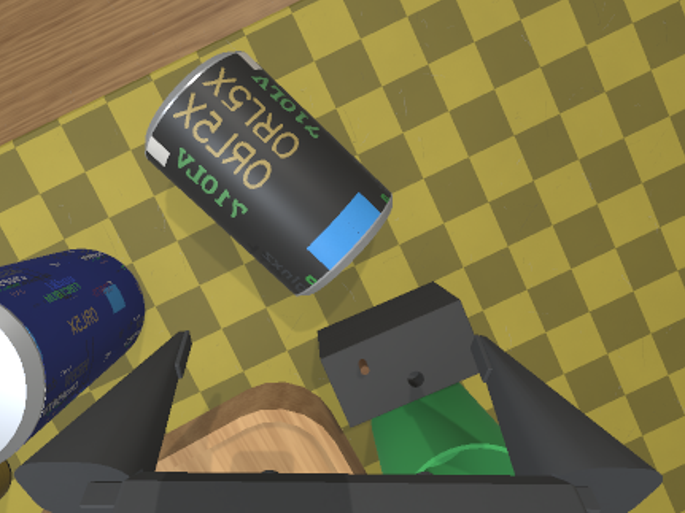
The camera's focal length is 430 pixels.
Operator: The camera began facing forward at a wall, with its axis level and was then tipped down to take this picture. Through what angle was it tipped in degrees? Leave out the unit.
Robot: 80
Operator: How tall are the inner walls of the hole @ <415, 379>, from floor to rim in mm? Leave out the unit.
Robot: 10
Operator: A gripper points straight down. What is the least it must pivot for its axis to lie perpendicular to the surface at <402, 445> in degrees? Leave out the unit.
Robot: 89
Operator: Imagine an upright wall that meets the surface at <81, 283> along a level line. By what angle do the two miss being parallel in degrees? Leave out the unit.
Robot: 0
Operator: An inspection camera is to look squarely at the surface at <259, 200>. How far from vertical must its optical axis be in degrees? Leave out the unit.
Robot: 17
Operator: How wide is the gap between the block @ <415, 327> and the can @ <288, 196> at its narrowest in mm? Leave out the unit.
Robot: 33
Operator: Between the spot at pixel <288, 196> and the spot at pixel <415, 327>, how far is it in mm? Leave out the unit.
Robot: 98
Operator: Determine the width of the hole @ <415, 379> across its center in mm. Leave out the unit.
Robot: 9
